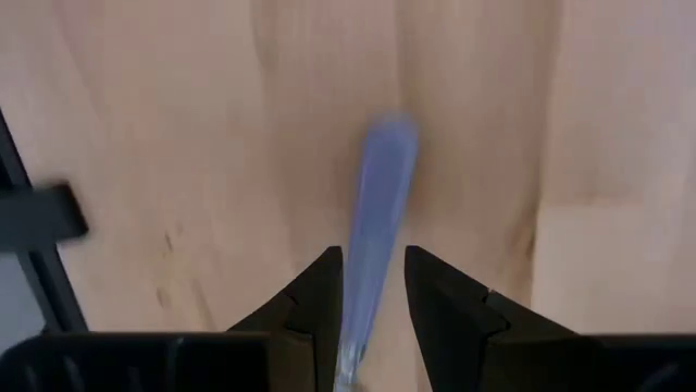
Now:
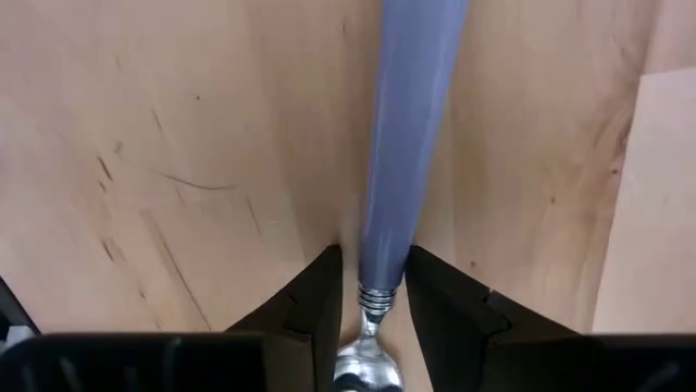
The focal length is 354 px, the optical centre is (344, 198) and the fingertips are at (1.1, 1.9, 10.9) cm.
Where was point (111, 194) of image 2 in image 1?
[173, 260]
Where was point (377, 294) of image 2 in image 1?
[353, 345]
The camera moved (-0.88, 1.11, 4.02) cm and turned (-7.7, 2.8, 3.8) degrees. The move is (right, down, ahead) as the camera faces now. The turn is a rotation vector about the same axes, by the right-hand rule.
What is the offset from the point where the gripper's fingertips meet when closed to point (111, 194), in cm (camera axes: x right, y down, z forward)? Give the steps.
In image 1: (173, 260)
Lens distortion: small
With the camera's turn undone = (173, 260) rotated by (7.7, -2.8, -3.8) degrees = (157, 225)
Parallax in x = 157 − 111 = 46 px
Pixels from centre = 157 − 344 = -187 px
Depth = (focal length × move right − pixels from centre × move ahead) ÷ parallax = (354 × (-0.88) − (-187) × 4.02) ÷ 46 = (-311.52 − (-751.74)) ÷ 46 = 440.22 ÷ 46 = 9.6 cm
Right of the camera = (x − centre x) × depth ÷ focal length = (111 − 344) × 9.6 ÷ 354 = -6.3 cm
Down from the camera = (y − centre y) × depth ÷ focal length = (194 − 198) × 9.6 ÷ 354 = -0.1 cm
Offset = (right, down, depth) − fingertips = (-6.3, -0.1, 9.6) − (1.1, 1.9, 10.9) = (-7.4, -2.0, -1.3) cm
Between the fingers? no
